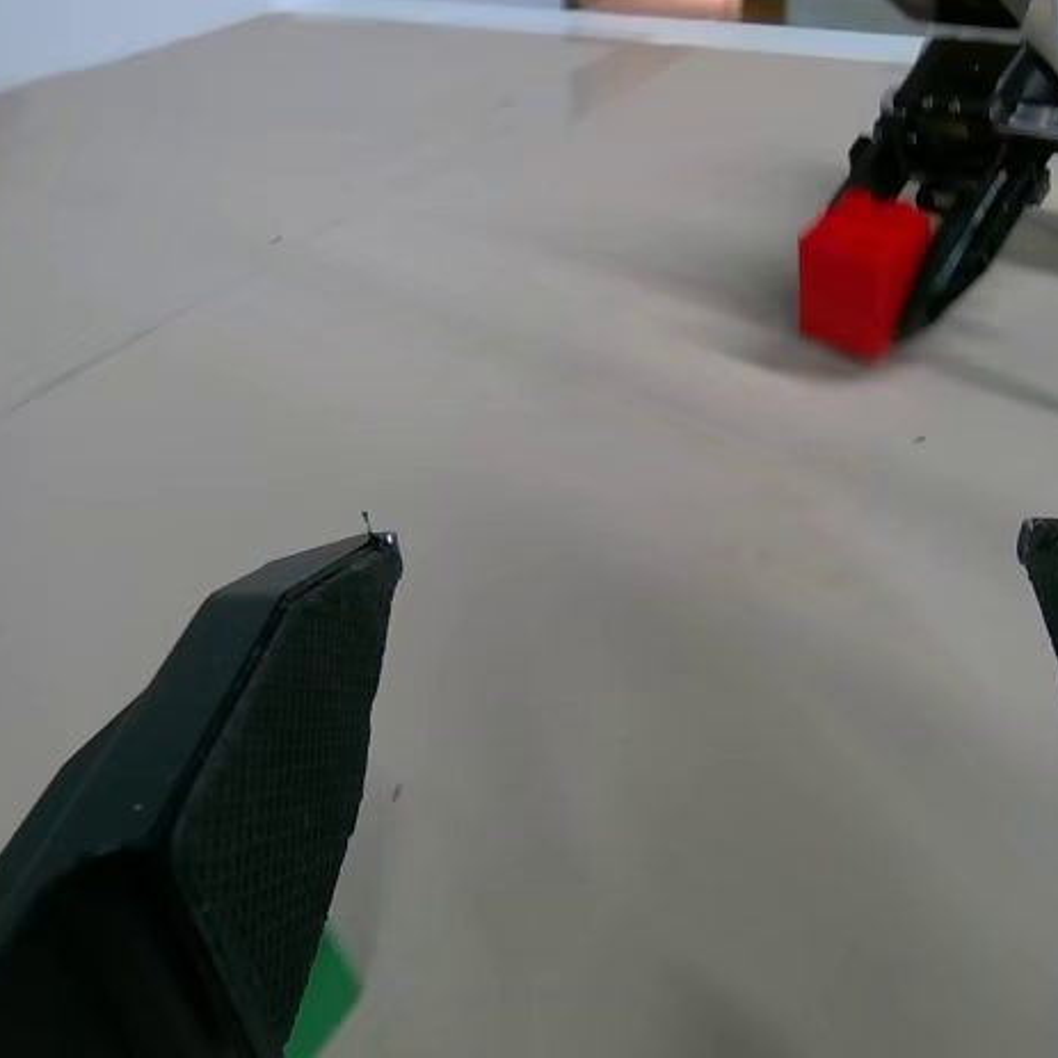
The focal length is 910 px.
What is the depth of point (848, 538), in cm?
24.4
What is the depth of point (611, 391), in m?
0.304
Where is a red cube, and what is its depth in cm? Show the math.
Position in the image: (860, 268)
Opposite edges: (827, 345), (880, 199)
Apparent size = sqrt((880 - 827)**2 + (345 - 199)**2) = 155 px
True size ~ 5.2 cm
Distance = focal length * true size / apparent size = 910 * 5.2 / 155 = 30.5 cm
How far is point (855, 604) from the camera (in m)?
0.224
